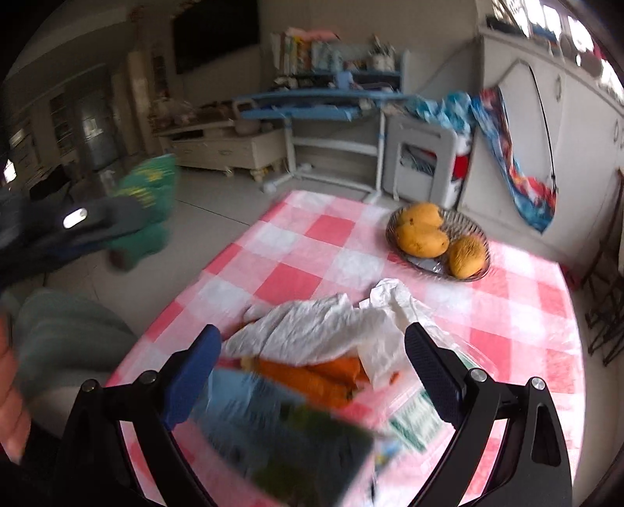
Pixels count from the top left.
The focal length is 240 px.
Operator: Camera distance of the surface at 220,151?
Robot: approx. 145.4 cm
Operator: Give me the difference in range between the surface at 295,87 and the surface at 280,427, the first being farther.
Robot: approx. 102.0 cm
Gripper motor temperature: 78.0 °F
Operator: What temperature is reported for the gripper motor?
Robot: The gripper motor temperature is reported as 78.0 °F.
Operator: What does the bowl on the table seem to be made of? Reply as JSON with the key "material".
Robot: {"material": "glass"}
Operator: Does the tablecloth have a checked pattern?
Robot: Yes, it does.
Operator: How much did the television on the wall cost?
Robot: Can't tell from the photo.
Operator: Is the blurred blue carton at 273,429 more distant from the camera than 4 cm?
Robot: yes
